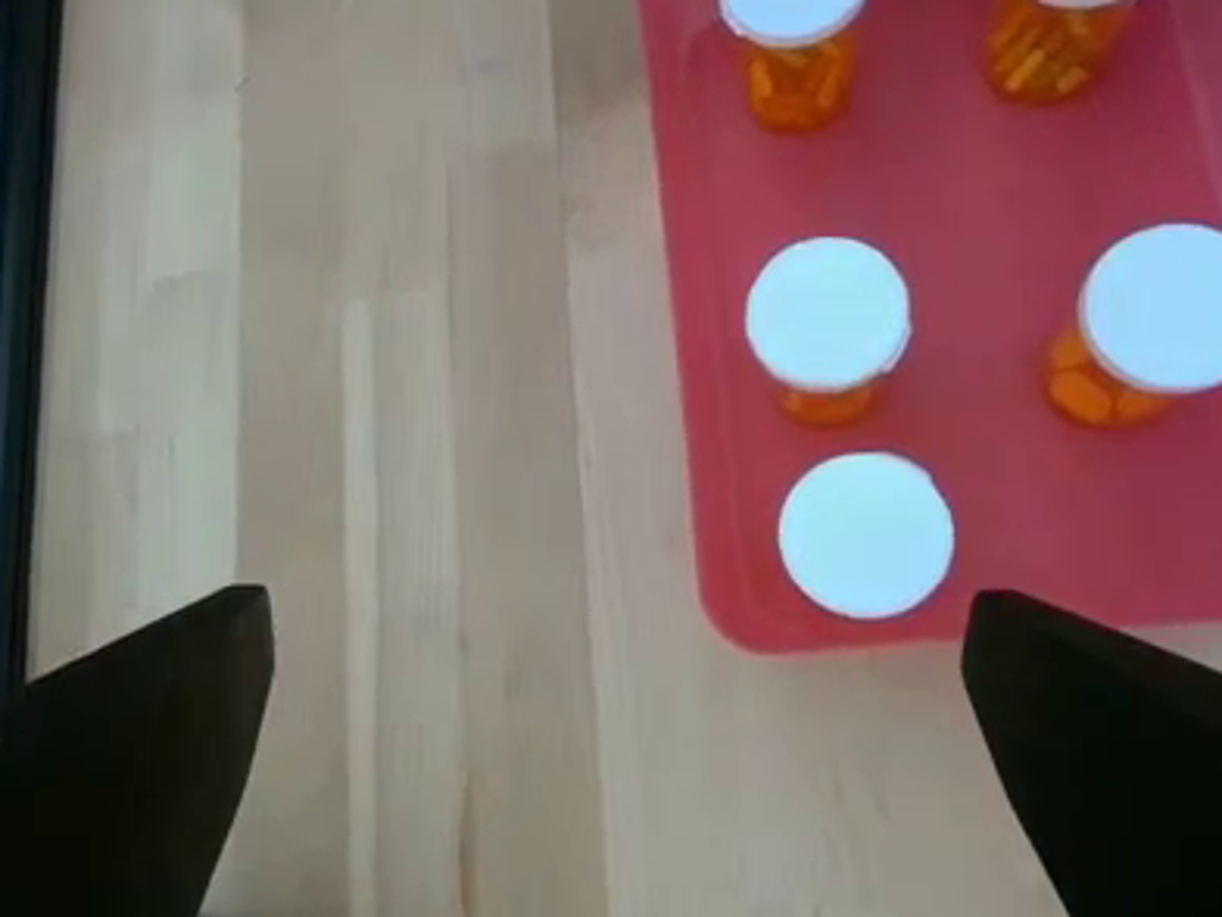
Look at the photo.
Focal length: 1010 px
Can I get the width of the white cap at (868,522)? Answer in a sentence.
The physical width of the white cap at (868,522) comes out to 44 mm.

